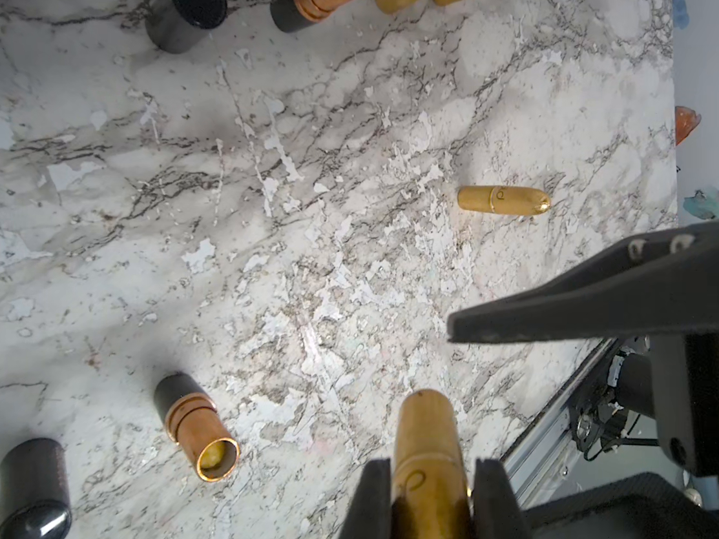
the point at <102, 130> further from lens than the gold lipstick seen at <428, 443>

yes

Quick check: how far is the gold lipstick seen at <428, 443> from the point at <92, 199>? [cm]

17.6 cm

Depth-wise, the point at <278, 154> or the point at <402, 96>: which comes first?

the point at <278, 154>

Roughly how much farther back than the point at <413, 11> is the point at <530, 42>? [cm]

7.0 cm

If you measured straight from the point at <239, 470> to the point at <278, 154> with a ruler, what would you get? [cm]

16.2 cm

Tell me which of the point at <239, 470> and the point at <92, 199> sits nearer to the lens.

the point at <92, 199>

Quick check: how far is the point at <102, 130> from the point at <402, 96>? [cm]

16.5 cm

